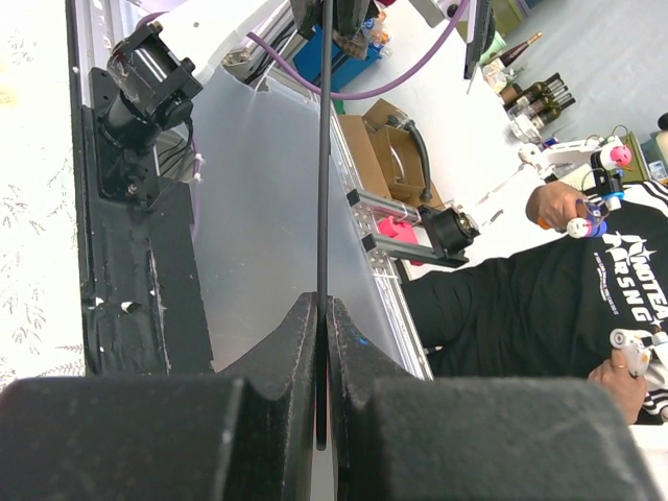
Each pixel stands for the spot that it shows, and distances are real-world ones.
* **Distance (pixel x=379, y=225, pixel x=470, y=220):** 27 cm
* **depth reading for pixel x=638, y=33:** 198 cm
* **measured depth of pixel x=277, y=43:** 75 cm
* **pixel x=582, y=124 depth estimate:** 213 cm
